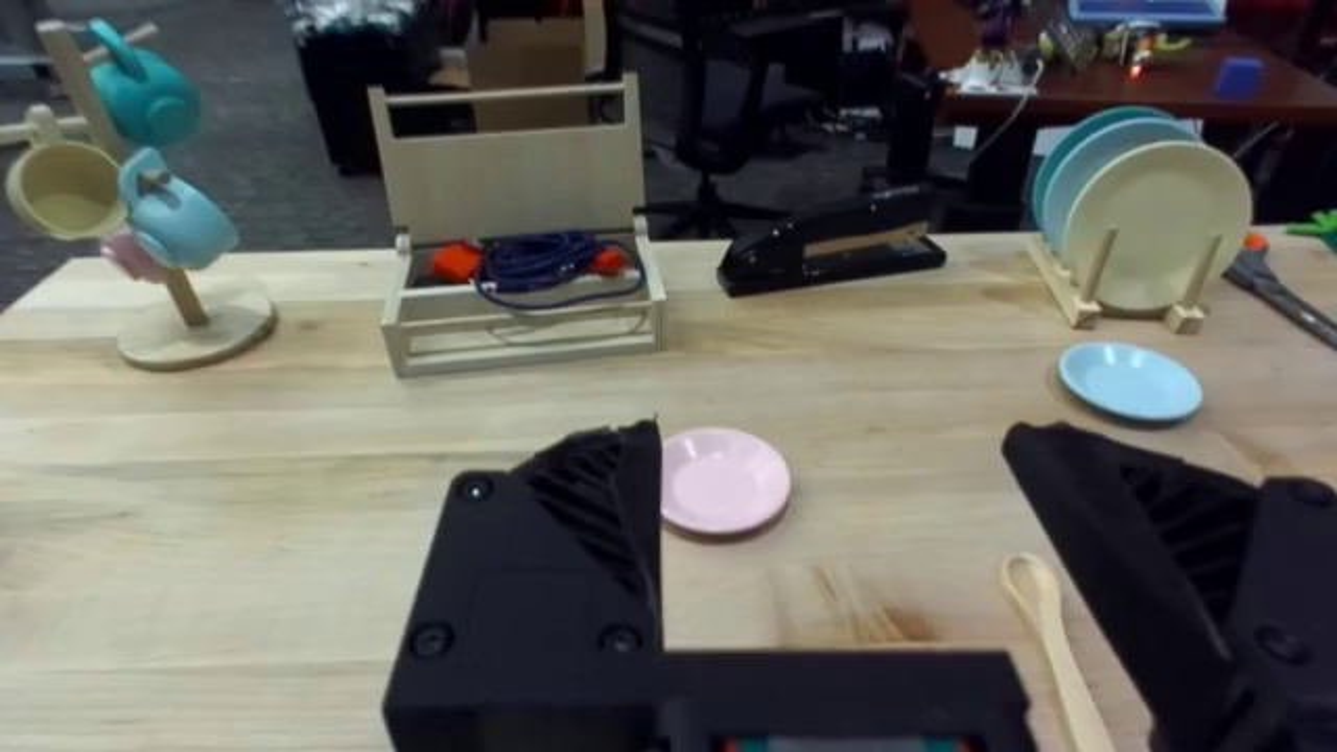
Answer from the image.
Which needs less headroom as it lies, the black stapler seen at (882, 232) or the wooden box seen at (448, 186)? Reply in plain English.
The one that's less tall is the black stapler.
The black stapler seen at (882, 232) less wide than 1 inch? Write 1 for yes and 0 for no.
0
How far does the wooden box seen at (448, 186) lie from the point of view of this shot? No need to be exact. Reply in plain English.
Relative to the camera, the wooden box seen at (448, 186) sits at a depth of 21 inches.
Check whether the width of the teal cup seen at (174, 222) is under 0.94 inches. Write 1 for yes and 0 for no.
0
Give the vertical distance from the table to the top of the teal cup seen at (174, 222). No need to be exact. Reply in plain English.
Measured up from the table, the highest point of the teal cup seen at (174, 222) is at 5 inches.
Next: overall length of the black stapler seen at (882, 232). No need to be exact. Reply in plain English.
Along its longest axis, the black stapler seen at (882, 232) measures 6 inches.
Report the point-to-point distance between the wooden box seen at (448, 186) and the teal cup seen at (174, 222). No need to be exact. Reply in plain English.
The actual distance between the wooden box seen at (448, 186) and the teal cup seen at (174, 222) is close to 7 inches.
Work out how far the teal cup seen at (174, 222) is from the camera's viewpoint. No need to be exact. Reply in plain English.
In camera coordinates, the teal cup seen at (174, 222) has a depth of 18 inches.
